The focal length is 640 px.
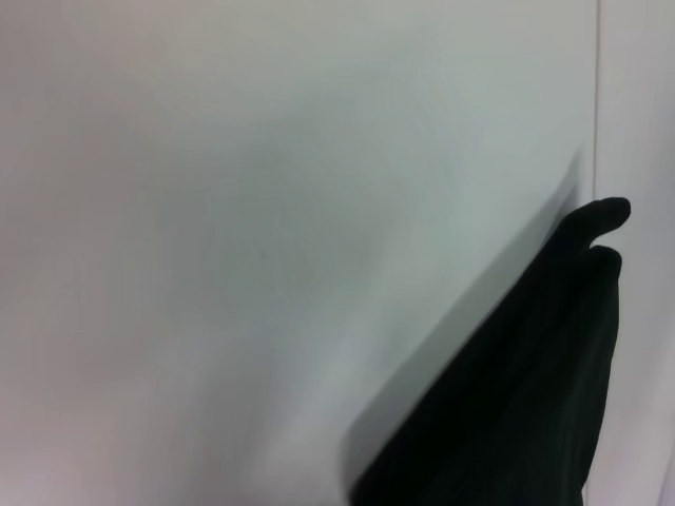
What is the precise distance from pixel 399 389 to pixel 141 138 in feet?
0.412

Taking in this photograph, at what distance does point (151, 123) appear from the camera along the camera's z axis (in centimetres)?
10.7

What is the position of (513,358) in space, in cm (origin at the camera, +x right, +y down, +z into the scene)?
(6.9, 3.9, 24.5)

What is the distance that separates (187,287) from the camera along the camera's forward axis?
12.0 centimetres

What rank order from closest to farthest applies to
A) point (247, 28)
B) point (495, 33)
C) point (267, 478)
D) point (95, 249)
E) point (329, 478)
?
1. point (95, 249)
2. point (247, 28)
3. point (267, 478)
4. point (329, 478)
5. point (495, 33)

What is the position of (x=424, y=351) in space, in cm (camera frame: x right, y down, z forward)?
(3.1, 3.2, 21.4)

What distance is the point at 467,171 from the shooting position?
0.720ft

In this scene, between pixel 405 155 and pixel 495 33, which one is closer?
pixel 405 155

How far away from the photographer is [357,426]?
0.183m

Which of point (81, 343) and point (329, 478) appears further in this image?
point (329, 478)

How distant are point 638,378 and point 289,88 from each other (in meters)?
0.609

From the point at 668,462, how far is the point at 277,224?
3.818 ft

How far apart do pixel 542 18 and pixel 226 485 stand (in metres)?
0.213

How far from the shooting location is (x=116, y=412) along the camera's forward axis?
11.1 centimetres

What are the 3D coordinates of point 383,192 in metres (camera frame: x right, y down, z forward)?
(0.014, -0.018, 0.174)

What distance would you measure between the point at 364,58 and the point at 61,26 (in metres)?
0.081

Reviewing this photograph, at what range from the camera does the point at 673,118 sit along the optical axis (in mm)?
551

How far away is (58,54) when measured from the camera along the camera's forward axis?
9.2 cm

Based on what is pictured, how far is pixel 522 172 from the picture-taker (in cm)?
26.6

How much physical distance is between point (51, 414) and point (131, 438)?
0.059ft

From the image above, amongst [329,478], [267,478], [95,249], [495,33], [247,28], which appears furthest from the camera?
[495,33]

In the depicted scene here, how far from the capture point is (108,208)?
0.338 feet

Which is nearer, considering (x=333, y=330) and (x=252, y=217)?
(x=252, y=217)
